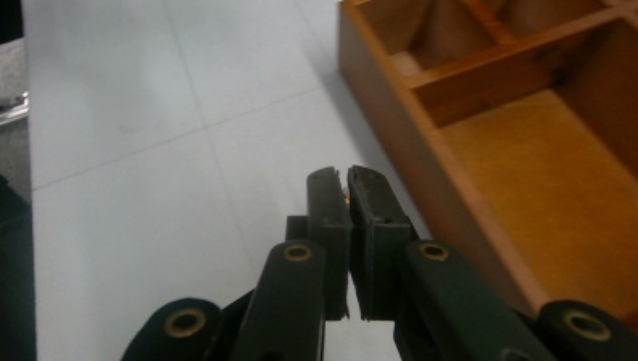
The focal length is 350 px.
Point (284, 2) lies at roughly 262 millimetres from the camera.
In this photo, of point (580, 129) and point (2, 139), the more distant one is point (2, 139).
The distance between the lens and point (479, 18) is 177 millimetres.
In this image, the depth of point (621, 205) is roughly 182 millimetres.
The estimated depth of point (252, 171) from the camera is 201 millimetres.
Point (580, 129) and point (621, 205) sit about 47 millimetres from each other.
